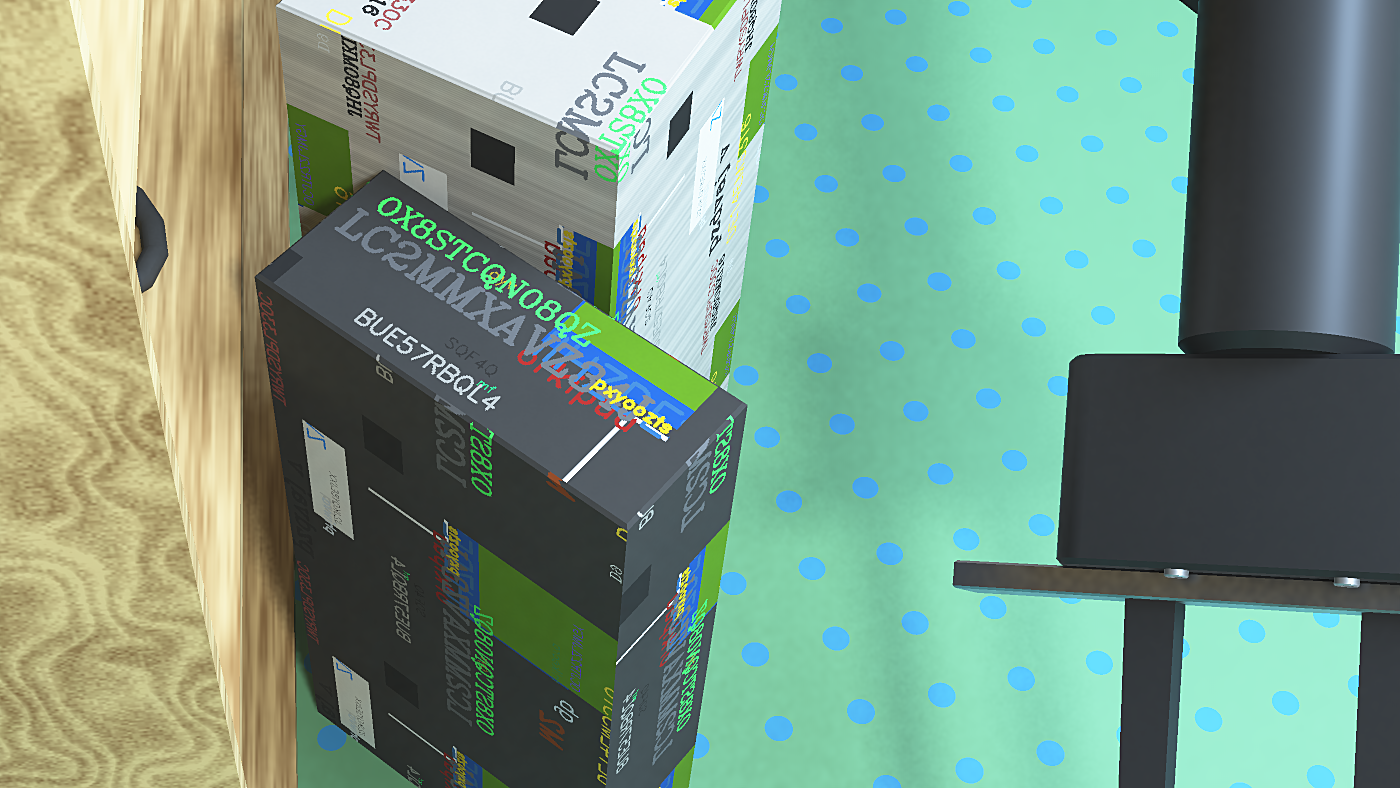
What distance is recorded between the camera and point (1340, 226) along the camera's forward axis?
42.5 cm

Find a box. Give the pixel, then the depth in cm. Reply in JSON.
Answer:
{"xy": [492, 506], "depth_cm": 42.4}

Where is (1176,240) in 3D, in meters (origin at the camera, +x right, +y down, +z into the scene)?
(0.153, -0.049, 0.692)

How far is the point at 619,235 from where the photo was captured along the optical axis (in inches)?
16.75

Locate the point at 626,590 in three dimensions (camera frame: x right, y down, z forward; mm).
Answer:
(-14, 38, 414)

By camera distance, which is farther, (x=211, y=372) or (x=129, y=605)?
(x=211, y=372)

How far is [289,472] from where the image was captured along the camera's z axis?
0.48 m

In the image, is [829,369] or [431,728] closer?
[431,728]

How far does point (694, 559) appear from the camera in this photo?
44.1 cm

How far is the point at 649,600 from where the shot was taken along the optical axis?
16.93 inches

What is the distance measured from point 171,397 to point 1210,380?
0.21 m

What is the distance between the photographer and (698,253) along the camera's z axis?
487mm

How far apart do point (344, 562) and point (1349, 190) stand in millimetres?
233

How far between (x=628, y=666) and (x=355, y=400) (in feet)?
0.26

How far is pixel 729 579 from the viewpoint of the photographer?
603 millimetres

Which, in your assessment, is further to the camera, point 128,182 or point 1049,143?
point 1049,143

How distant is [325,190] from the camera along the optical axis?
459mm

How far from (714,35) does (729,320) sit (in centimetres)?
12.7
